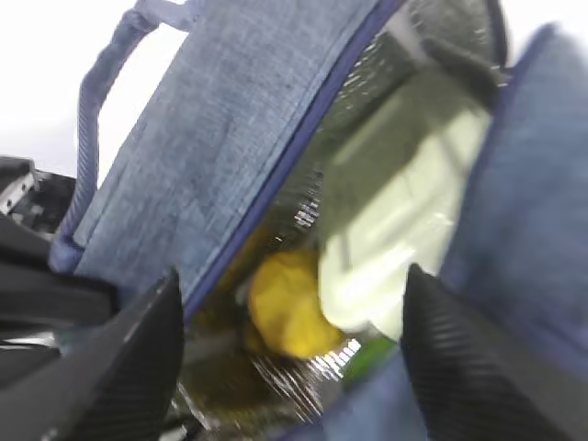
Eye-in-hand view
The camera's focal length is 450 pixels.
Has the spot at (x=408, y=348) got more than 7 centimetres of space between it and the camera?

yes

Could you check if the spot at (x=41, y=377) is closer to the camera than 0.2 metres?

yes

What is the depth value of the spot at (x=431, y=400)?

Close to 10.0 centimetres.

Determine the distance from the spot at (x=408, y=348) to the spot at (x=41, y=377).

approx 8.1 centimetres

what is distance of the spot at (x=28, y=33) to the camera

55.8 centimetres, roughly.

